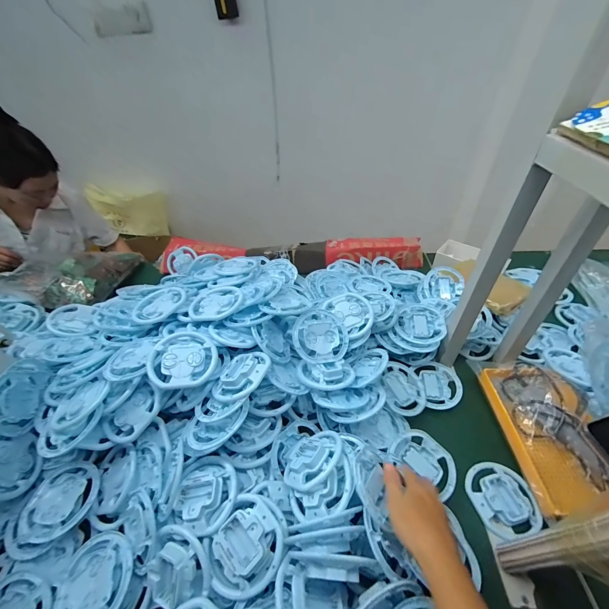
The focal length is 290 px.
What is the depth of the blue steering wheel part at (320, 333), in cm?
53.3
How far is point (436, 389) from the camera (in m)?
0.58
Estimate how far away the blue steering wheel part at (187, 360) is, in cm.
47.2
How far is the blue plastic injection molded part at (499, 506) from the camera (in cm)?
45.4
